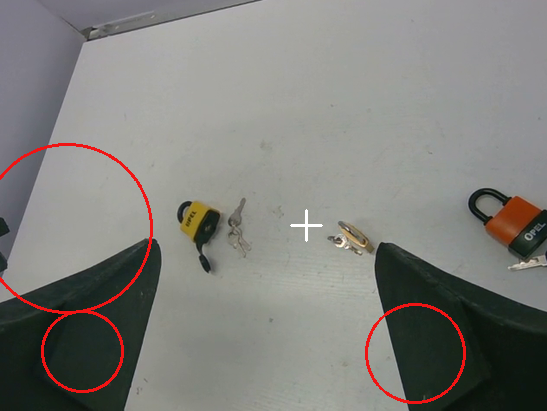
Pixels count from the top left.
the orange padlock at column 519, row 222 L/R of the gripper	right
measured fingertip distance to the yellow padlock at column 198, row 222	33.9 centimeters
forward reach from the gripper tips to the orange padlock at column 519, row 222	11.9 centimeters
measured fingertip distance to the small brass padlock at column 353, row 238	27.1 centimeters
